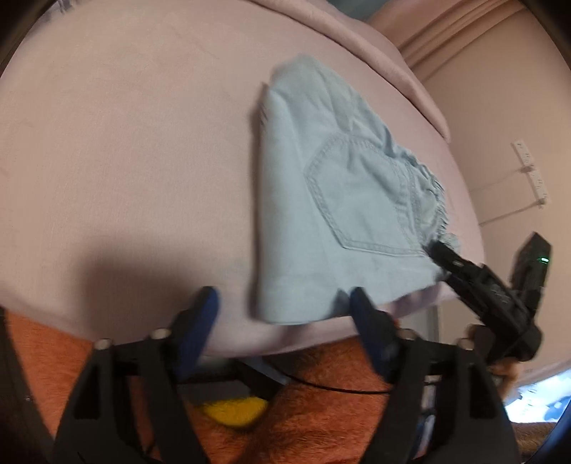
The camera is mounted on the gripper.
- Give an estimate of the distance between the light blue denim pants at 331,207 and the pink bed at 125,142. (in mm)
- Looks like 152 mm.
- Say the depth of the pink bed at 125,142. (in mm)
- Its depth is about 100 mm.
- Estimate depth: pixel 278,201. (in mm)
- Somewhere near 128 mm.
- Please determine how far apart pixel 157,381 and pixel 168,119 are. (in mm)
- Estimated: 152 mm.
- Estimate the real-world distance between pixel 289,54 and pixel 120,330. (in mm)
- ~390 mm
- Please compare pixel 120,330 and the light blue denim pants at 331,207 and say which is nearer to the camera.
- Should be pixel 120,330.
